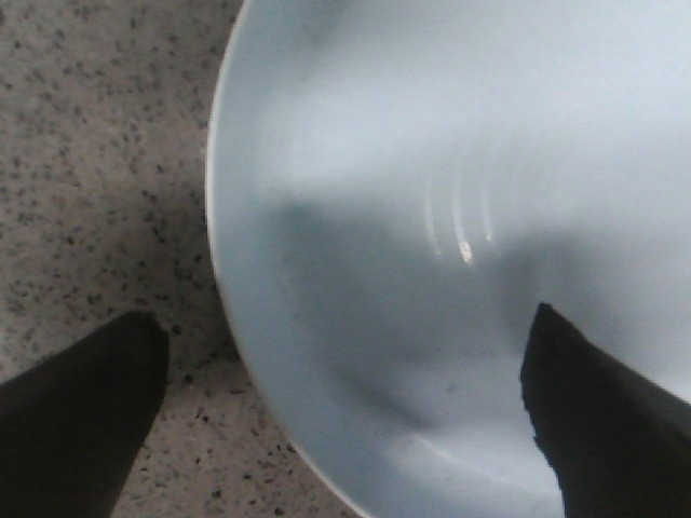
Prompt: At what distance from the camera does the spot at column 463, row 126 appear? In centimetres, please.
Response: approximately 12.6 centimetres

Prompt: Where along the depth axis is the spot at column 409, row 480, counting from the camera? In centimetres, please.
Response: approximately 12.4 centimetres

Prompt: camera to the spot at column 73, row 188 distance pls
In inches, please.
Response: approximately 5.3 inches

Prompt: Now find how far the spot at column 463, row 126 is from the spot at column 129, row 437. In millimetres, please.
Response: approximately 95 millimetres

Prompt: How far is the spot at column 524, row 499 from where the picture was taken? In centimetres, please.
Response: approximately 13.0 centimetres

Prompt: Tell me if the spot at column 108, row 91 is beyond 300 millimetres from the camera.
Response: no

